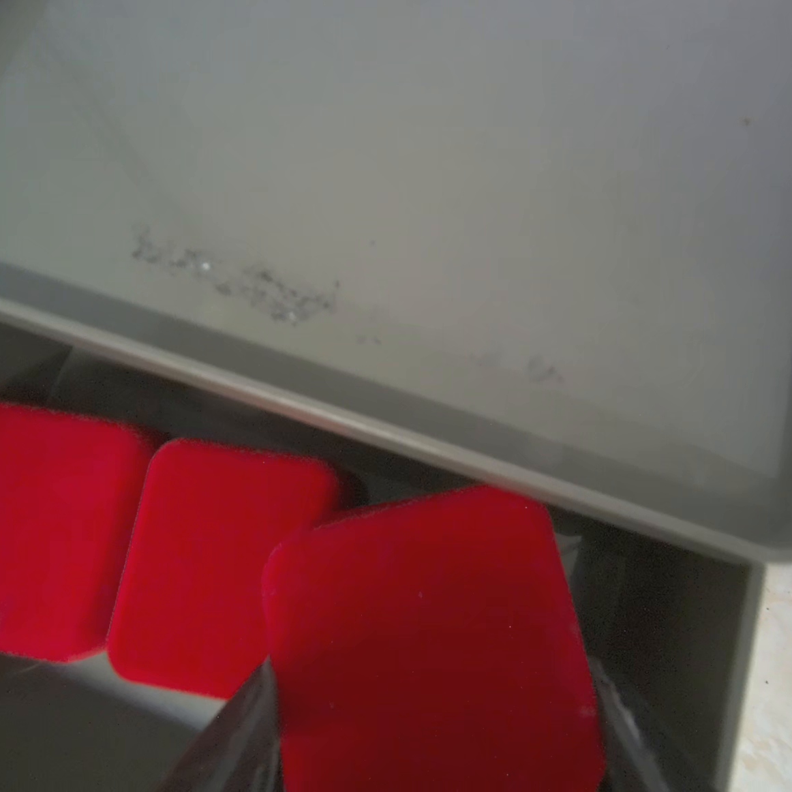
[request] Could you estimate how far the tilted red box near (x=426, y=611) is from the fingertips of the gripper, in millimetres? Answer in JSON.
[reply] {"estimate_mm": 26}
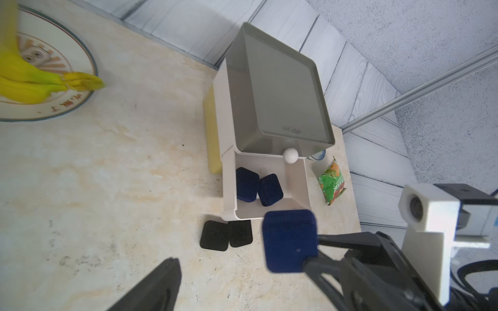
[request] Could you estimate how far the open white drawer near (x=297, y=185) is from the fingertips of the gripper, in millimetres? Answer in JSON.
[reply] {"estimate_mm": 338}
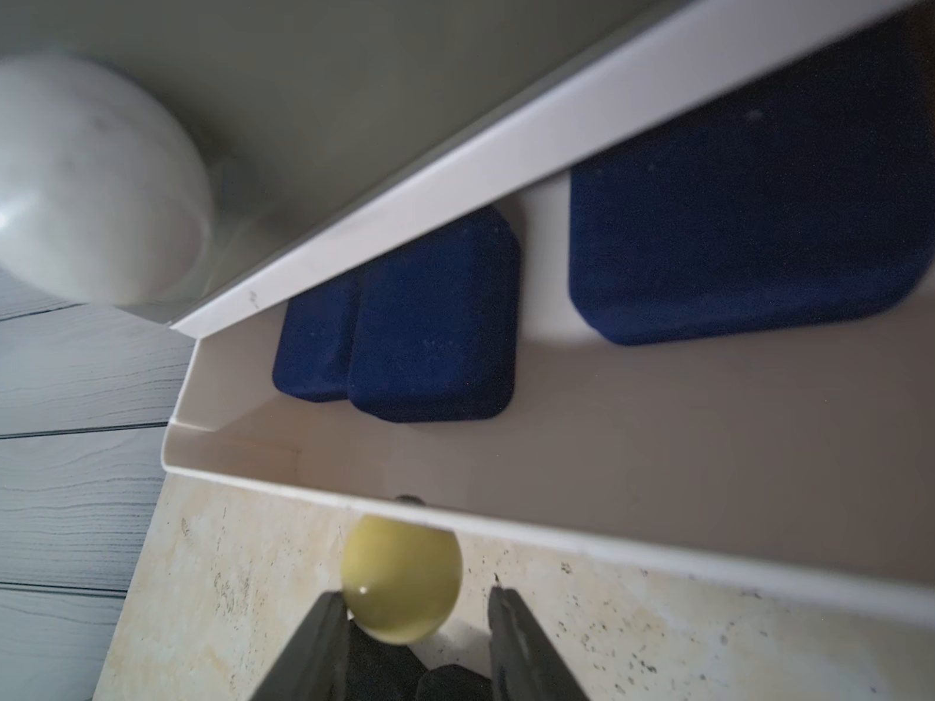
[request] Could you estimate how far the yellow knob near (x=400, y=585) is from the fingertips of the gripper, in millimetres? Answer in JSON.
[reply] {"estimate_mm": 18}
